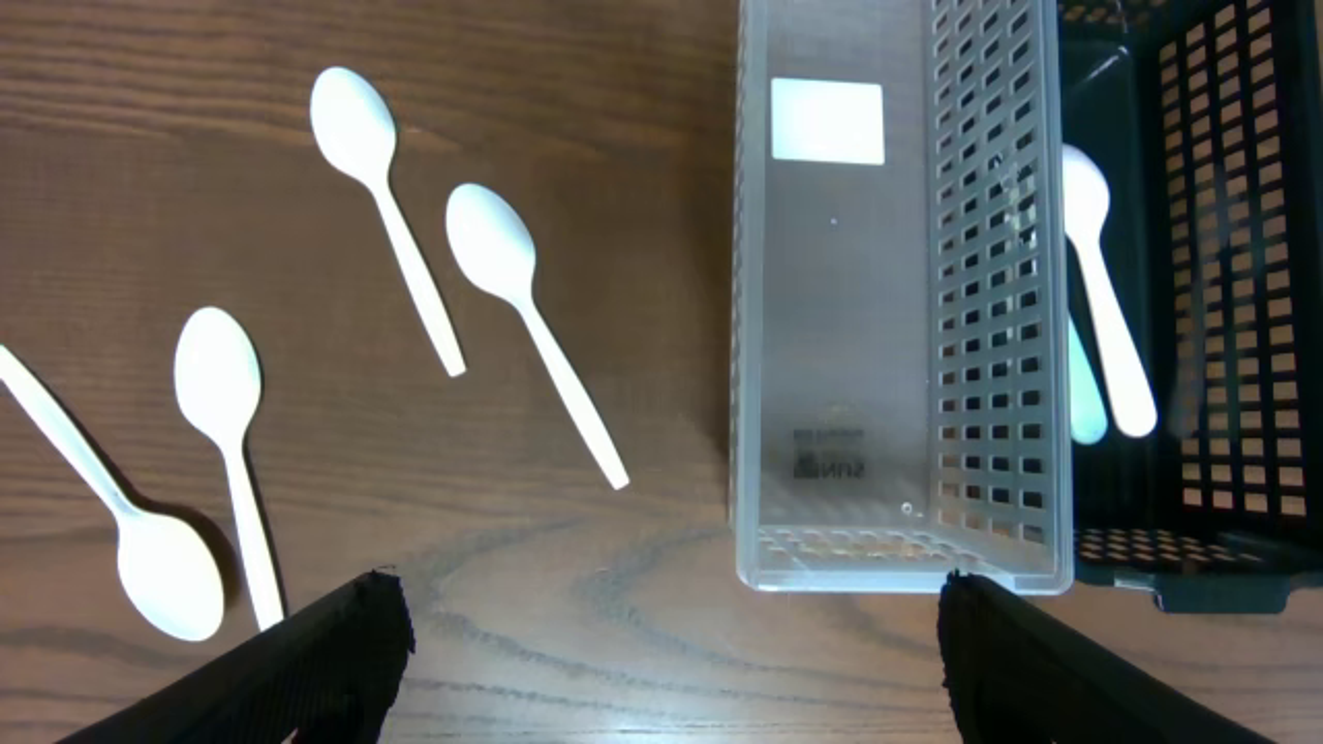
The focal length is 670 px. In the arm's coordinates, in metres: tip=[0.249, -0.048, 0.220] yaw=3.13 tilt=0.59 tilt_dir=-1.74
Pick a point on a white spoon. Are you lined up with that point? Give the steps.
White spoon: pixel (493, 249)
Spot straight below the gripper: (613, 503)
Offset right in the image ≈ -0.061 m
Offset up in the image ≈ 0.123 m
Image right, in the arm's axes = (cos(yaw), sin(yaw)) = (cos(3.13), sin(3.13)) = (-1.000, 0.012)
Image up, in the arm's axes = (-sin(yaw), cos(yaw)) = (-0.012, -1.000)
Move = offset right × image right + offset up × image up = -0.061 × (-1.000, 0.012) + 0.123 × (-0.012, -1.000) = (0.060, -0.124) m
Goal = tip + move = (0.249, -0.048) + (0.060, -0.124) = (0.309, -0.172) m
Length of the move = √(0.060² + (-0.124)²) = 0.138 m
Lined up (within 0.02 m)? 0.138 ≥ 0.02, so no
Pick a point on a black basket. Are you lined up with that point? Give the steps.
Black basket: pixel (1187, 71)
Spot straight below the gripper: (613, 503)
Offset right in the image ≈ 0.285 m
Offset up in the image ≈ 0.219 m
Image right, in the arm's axes = (cos(yaw), sin(yaw)) = (cos(3.13), sin(3.13)) = (-1.000, 0.012)
Image up, in the arm's axes = (-sin(yaw), cos(yaw)) = (-0.012, -1.000)
Move = offset right × image right + offset up × image up = 0.285 × (-1.000, 0.012) + 0.219 × (-0.012, -1.000) = (-0.288, -0.216) m
Goal = tip + move = (0.249, -0.048) + (-0.288, -0.216) = (-0.039, -0.264) m
Length of the move = √((-0.288)² + (-0.216)²) = 0.360 m
Lined up (within 0.02 m)? 0.360 ≥ 0.02, so no
